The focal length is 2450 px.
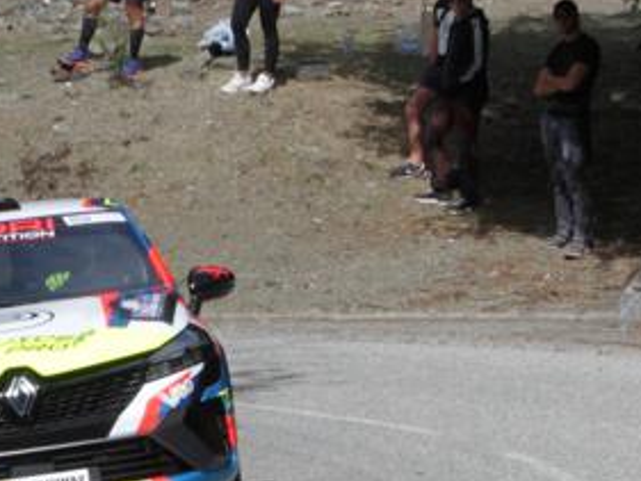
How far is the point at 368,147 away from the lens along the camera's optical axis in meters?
26.8

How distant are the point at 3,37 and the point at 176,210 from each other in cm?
900

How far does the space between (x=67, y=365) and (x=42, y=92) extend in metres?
18.1

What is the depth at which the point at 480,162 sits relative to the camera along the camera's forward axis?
26.8m

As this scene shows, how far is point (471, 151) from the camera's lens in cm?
2427

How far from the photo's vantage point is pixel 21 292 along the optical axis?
12.2 metres

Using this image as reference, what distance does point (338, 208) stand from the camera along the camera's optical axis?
25217 mm

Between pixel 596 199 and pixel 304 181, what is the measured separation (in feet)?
10.1

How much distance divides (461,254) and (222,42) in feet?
21.8

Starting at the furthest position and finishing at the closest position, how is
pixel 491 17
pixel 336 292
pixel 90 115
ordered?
pixel 491 17, pixel 90 115, pixel 336 292

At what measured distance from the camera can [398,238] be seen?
79.5 ft

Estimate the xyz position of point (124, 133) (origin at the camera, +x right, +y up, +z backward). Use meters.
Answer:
(-2.19, 1.20, -27.30)

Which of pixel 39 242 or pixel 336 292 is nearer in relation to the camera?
pixel 39 242

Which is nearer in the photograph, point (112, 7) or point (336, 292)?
point (336, 292)

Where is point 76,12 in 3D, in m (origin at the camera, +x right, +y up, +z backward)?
(-3.62, 3.39, -36.24)

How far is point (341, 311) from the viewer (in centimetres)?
2215

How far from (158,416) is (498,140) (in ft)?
57.1

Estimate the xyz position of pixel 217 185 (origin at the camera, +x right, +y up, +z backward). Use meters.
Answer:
(-1.09, 0.58, -25.95)

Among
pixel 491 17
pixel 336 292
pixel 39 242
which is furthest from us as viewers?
pixel 491 17

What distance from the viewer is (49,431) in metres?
10.9

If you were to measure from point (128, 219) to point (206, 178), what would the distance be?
13.3 metres

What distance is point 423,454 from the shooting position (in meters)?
13.8

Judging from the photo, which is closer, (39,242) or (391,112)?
(39,242)
